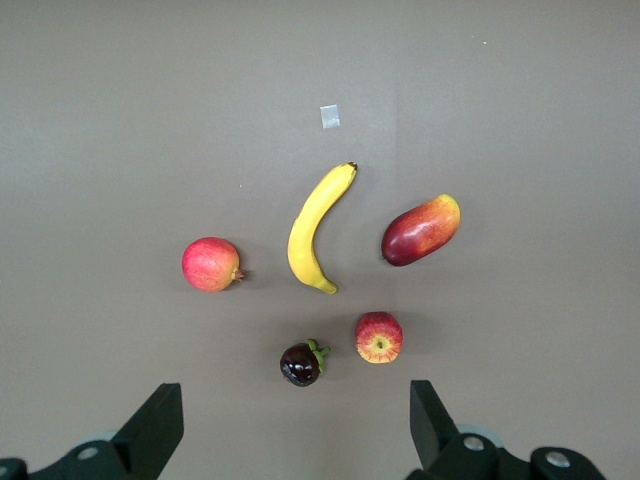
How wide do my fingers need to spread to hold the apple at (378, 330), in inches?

2.5 inches wide.

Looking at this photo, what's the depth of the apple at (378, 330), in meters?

I'd say 0.523 meters.

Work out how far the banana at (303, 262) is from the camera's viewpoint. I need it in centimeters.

54.3 centimeters, roughly.

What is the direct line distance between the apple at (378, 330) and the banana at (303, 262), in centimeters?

It's about 13.8 centimeters.

